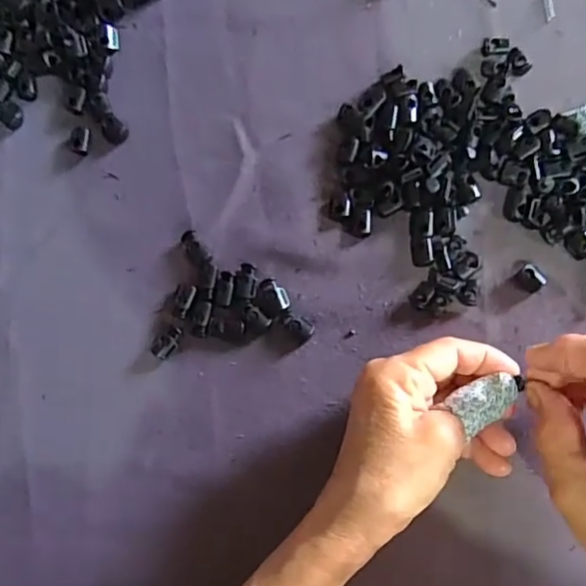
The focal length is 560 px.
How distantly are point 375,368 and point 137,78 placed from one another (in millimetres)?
239

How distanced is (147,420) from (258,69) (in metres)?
0.218

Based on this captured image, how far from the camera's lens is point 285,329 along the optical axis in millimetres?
324

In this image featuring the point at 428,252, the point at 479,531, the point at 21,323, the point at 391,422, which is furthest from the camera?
the point at 21,323

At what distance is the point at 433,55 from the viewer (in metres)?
0.348

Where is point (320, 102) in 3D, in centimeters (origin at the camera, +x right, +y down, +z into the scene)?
(1.7, -10.5, 35.5)

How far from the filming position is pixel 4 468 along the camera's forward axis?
33.6 centimetres

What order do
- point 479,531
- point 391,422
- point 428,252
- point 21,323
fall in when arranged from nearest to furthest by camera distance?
point 391,422
point 479,531
point 428,252
point 21,323

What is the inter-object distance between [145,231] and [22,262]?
8.0 centimetres

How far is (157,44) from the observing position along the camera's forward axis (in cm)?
38.0

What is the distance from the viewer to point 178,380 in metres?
0.331

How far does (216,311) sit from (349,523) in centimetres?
15.0

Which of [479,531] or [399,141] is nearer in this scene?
[479,531]

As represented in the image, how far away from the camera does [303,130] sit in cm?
35.2

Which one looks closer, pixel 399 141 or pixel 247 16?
pixel 399 141

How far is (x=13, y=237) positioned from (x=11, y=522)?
0.576ft

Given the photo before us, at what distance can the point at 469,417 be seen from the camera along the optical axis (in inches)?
10.04

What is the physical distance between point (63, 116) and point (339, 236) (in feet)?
0.615

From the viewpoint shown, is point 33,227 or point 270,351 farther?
point 33,227

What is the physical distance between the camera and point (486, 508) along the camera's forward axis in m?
0.279

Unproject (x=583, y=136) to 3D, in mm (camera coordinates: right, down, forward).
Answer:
(158, -81, 320)

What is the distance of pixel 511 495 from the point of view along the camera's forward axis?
27.6 centimetres

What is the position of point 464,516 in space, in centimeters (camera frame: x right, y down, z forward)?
(9.4, 12.2, 28.1)
